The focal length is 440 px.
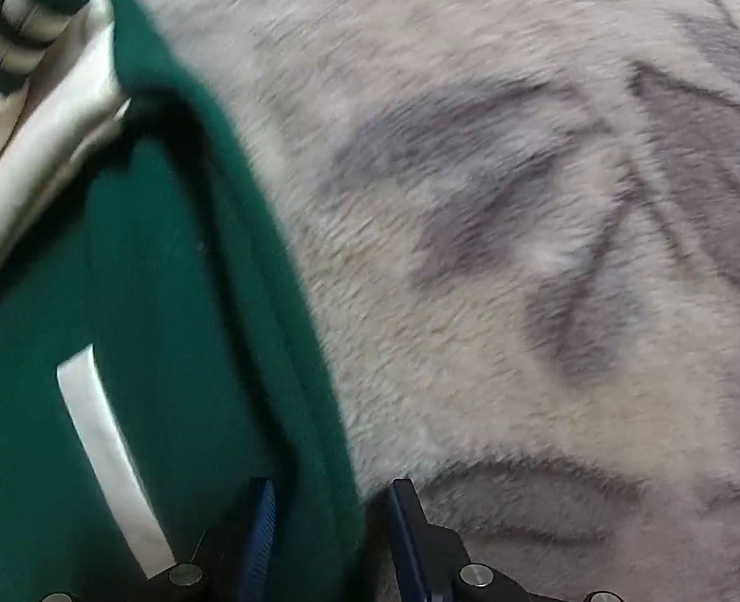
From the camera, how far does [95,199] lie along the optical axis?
0.142 meters

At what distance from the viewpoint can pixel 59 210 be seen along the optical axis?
149 millimetres

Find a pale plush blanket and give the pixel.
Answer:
(581, 217)

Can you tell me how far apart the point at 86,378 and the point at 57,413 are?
0.027 m

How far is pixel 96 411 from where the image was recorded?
13.7 centimetres

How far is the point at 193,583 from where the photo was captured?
0.063 m

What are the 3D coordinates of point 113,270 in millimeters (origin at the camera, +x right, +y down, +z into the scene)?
(-92, -15, 139)

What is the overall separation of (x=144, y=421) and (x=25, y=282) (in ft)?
0.314

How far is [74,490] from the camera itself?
5.41 inches

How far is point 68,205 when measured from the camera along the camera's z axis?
0.149 m

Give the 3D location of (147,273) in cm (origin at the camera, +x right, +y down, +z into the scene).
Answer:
(-7.6, -1.2, 13.6)

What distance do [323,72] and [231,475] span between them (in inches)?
5.56

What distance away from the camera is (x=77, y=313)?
0.145 m

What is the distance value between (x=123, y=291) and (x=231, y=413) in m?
0.061

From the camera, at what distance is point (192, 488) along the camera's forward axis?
0.419 feet
